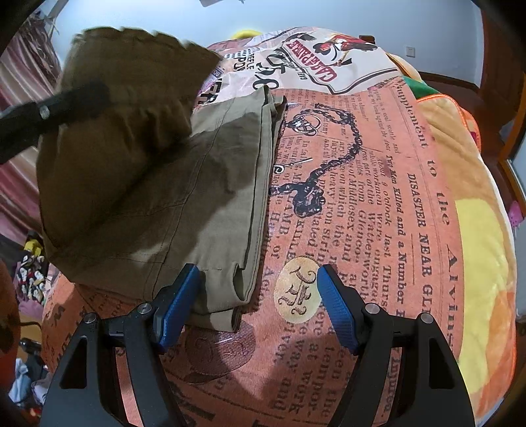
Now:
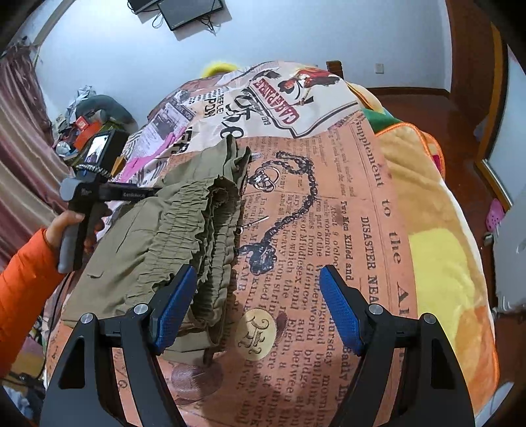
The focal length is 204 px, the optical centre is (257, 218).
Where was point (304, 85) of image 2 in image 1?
[341, 49]
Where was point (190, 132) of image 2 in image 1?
[219, 83]
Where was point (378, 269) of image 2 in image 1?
[428, 228]
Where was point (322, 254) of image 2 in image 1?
[373, 202]
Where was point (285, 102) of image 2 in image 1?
[320, 63]
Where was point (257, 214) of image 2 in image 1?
[300, 156]
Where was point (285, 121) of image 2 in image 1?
[322, 78]
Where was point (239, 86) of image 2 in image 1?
[271, 47]
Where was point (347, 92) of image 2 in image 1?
[386, 59]
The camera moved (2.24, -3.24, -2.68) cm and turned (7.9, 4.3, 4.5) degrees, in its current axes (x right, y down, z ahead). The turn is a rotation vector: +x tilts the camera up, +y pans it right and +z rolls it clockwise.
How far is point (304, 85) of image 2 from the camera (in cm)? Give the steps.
In image 1: (341, 49)
Lens distortion: too large to triangulate
Estimated depth ≈ 38.6 cm
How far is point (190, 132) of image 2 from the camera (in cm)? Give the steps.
In image 1: (219, 83)
Lens distortion: too large to triangulate
Estimated depth ≈ 41.6 cm
